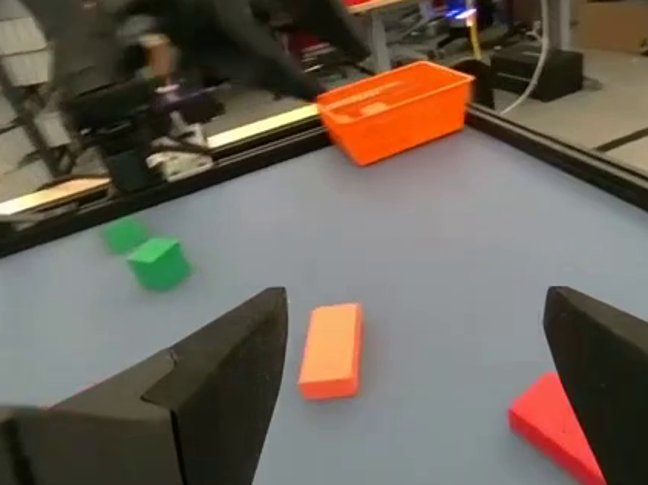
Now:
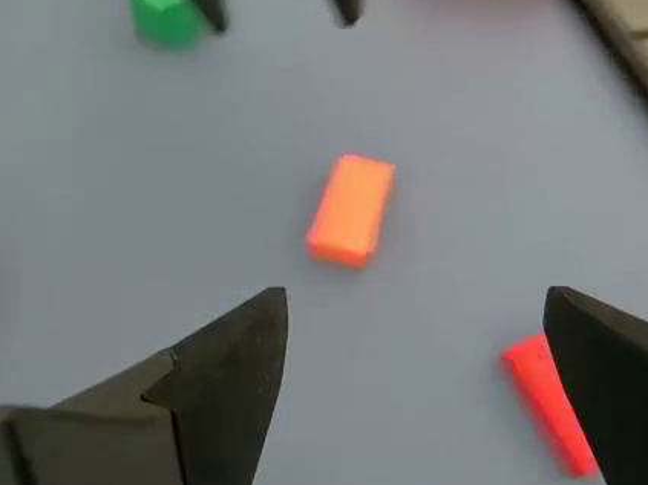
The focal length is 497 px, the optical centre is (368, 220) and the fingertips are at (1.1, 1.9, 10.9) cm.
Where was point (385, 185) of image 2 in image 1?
[355, 319]
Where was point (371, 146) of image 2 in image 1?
[340, 298]
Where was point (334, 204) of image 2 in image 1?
[313, 348]
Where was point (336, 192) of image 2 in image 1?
[312, 339]
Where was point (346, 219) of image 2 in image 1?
[326, 356]
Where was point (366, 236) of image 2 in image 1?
[350, 363]
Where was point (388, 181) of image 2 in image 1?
[357, 315]
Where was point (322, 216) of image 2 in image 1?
[306, 362]
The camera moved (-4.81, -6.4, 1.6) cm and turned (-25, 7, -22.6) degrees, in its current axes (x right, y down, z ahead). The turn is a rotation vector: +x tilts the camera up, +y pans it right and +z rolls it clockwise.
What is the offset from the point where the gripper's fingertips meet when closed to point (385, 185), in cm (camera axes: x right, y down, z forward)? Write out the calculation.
In image 1: (355, 319)
Lens distortion: small
With the camera's turn undone = (355, 319) rotated by (25, -7, 22.6) degrees = (299, 78)
Disparity in y = 78 - 185 = -107 px
Pixels from centre = 78 - 220 = -142 px
Depth = (focal length * move down - pixels from centre * move ahead) / disparity = (497 * (-6.4) - (-142) * 1.6) / (-107) = (-3180.8 - (-227.2)) / (-107) = -2953.6 / (-107) = 27.6 cm
Right of the camera = (x - centre x) * depth / focal length = (385 - 368) * 27.6 / 497 = 0.9 cm
Down from the camera = (y - centre y) * depth / focal length = (185 - 220) * 27.6 / 497 = -1.9 cm
Offset = (right, down, depth) - fingertips = (0.9, -1.9, 27.6) - (1.1, 1.9, 10.9) = (-0.2, -3.8, 16.7) cm
Would closing now pinch that exact spot? no
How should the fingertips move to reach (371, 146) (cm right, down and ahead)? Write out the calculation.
In image 1: (340, 298)
Lens distortion: small
With the camera's turn undone = (340, 298) rotated by (25, -7, 22.6) degrees = (292, 51)
Disparity in y = 51 - 146 = -95 px
Pixels from centre = 51 - 220 = -169 px
Depth = (focal length * move down - pixels from centre * move ahead) / disparity = (497 * (-6.4) - (-169) * 1.6) / (-95) = (-3180.8 - (-270.4)) / (-95) = -2910.4 / (-95) = 30.6 cm
Right of the camera = (x - centre x) * depth / focal length = (371 - 368) * 30.6 / 497 = 0.2 cm
Down from the camera = (y - centre y) * depth / focal length = (146 - 220) * 30.6 / 497 = -4.6 cm
Offset = (right, down, depth) - fingertips = (0.2, -4.6, 30.6) - (1.1, 1.9, 10.9) = (-0.9, -6.5, 19.7) cm
Would closing now pinch that exact spot? no
